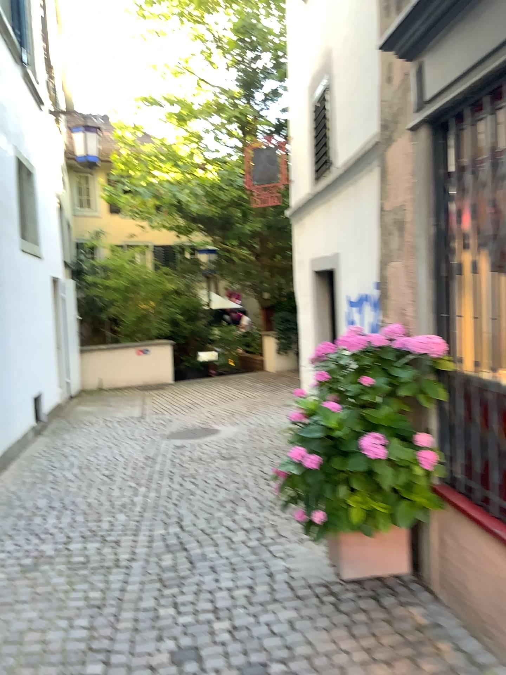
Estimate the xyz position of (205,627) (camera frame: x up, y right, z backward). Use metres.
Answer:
(-1.39, -0.22, -2.64)

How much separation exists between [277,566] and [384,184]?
92.5 inches

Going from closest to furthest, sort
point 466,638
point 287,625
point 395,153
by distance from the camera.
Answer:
1. point 466,638
2. point 287,625
3. point 395,153

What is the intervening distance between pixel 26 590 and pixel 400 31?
346cm

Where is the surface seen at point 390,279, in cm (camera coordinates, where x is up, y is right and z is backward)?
(31, 84, -343)

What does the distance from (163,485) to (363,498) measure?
2.77m

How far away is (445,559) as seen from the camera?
271cm

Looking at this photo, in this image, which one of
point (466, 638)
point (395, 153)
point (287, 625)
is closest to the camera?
point (466, 638)

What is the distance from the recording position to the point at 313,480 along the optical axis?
2805 mm

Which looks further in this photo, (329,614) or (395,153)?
(395,153)

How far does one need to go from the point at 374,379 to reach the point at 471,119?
1244mm

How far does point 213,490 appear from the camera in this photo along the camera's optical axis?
4.75m

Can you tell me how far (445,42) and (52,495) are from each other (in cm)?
437

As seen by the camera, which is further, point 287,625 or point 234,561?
point 234,561

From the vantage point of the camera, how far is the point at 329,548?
2936 millimetres

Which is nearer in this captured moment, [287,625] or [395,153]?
[287,625]

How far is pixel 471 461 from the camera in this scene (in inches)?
101

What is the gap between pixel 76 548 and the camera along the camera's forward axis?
365 centimetres

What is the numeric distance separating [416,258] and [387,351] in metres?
0.48

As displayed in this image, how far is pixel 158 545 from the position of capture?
365 cm

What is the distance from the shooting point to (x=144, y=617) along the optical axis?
277 centimetres

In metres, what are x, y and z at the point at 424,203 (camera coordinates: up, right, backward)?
(0.61, 0.82, -2.69)

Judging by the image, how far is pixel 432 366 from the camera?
8.46 ft
